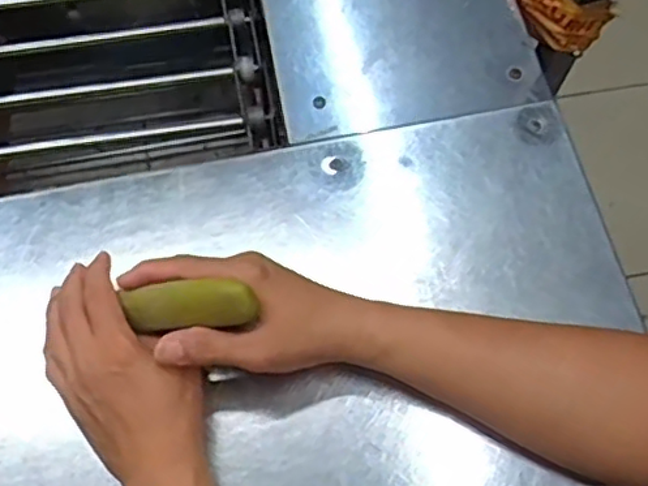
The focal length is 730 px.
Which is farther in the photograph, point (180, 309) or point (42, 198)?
point (42, 198)

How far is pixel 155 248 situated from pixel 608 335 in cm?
33.0

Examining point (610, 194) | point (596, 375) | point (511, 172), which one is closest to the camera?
point (596, 375)

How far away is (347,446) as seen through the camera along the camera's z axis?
0.51m

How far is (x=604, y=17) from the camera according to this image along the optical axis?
2.114ft

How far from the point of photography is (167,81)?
70.1 cm

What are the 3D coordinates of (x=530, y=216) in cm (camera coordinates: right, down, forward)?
(16.0, -2.1, 57.5)

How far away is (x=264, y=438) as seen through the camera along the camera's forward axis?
0.51m

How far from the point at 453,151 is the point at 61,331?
1.078 feet

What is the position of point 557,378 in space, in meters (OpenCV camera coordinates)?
(0.144, 0.083, 0.464)

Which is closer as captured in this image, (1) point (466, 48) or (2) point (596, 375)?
(2) point (596, 375)

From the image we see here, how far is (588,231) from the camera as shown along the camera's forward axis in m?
0.57

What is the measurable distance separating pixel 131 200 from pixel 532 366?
0.33m

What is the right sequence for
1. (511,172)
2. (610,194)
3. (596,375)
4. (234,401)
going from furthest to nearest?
(610,194), (511,172), (234,401), (596,375)

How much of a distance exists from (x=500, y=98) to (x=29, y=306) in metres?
0.41

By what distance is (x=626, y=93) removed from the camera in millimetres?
1457

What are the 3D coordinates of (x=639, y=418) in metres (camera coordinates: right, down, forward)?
(0.187, 0.104, 0.449)

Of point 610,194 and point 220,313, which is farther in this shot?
point 610,194

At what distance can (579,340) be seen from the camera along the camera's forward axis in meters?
0.47

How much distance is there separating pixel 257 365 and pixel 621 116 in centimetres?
123.3

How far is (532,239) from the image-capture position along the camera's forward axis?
569mm

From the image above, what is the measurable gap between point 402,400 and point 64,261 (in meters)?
0.28

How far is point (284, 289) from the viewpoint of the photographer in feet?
1.59
